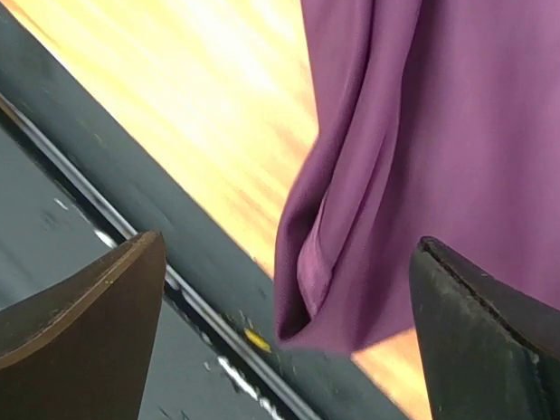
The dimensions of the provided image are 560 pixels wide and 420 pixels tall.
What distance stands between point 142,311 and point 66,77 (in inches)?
6.07

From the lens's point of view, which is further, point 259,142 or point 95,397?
point 259,142

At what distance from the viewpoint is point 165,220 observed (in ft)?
0.81

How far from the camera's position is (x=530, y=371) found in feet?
0.24

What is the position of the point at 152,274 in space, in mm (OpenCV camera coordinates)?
(-30, 15, 141)

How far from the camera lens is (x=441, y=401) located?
0.394 ft

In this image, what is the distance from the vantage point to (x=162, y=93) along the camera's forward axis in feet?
0.75

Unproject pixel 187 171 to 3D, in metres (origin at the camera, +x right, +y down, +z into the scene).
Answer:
(-0.037, -0.016, 0.233)

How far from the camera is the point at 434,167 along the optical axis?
20.8 cm

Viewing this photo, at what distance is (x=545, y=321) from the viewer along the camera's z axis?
0.09 meters

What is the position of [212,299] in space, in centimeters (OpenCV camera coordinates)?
(-2.8, 3.7, 24.4)

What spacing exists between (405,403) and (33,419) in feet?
0.57

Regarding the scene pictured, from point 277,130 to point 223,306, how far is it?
7.6 cm

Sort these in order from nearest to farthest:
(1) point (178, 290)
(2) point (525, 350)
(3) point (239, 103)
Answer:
(2) point (525, 350) < (3) point (239, 103) < (1) point (178, 290)

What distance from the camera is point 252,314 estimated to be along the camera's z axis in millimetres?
241

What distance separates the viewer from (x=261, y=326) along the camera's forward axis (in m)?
0.24

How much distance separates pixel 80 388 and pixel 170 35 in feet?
0.53

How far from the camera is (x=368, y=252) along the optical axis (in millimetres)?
215

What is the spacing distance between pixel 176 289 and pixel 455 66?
5.56 inches

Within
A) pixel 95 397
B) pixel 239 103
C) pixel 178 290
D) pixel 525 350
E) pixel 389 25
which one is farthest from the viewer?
pixel 178 290

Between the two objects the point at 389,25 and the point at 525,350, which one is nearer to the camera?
the point at 525,350

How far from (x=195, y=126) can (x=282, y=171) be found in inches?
1.54

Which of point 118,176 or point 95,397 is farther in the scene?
point 118,176
